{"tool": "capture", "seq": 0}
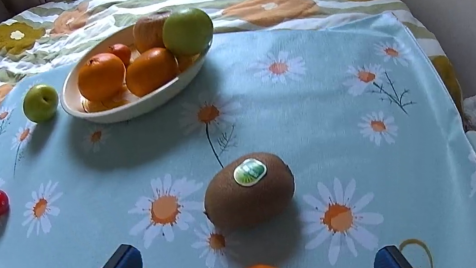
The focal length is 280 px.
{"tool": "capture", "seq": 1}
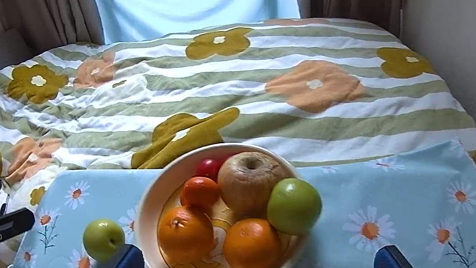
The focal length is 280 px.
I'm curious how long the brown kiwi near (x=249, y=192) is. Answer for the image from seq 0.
Somewhere around 7 cm.
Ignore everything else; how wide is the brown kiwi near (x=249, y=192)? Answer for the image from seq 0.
About 5 cm, judging by the image.
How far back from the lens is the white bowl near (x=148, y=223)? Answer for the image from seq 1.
It's roughly 31 cm from the lens.
